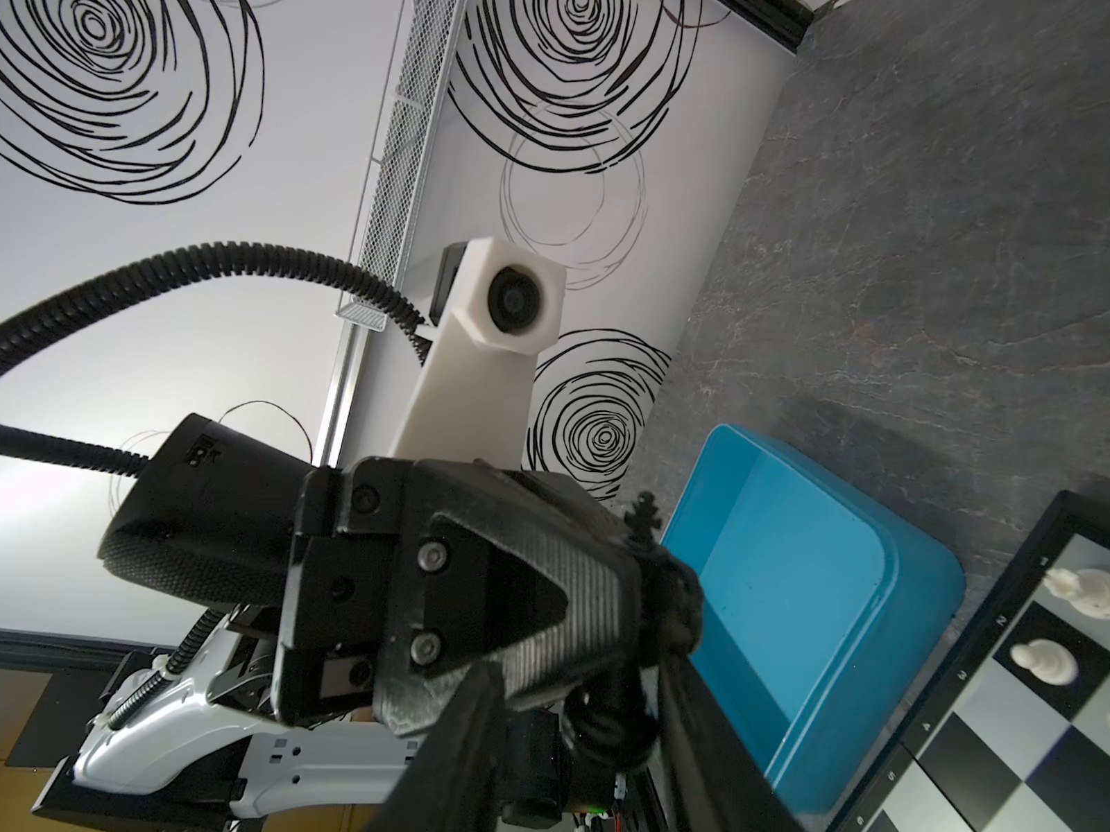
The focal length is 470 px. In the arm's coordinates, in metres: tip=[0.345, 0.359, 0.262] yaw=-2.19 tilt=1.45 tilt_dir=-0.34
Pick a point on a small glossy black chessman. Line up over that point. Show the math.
Small glossy black chessman: pixel (644, 515)
Spot straight below the gripper: (572, 679)
Gap right in the image ≈ 0.025 m
Gap up in the image ≈ 0.022 m
Image right, in the arm's axes = (cos(yaw), sin(yaw)) = (cos(-2.19), sin(-2.19)) = (-0.580, -0.814)
Image up, in the arm's axes = (-sin(yaw), cos(yaw)) = (0.814, -0.580)
Move = gap right × image right + gap up × image up = 0.025 × (-0.580, -0.814) + 0.022 × (0.814, -0.580) = (0.003, -0.033) m
Target = tip + move = (0.345, 0.359) + (0.003, -0.033) = (0.348, 0.326) m
Length of the move = √(0.003² + (-0.033)²) = 0.033 m
Lined up before moving (within 0.02 m)? 0.033 ≥ 0.02, so no
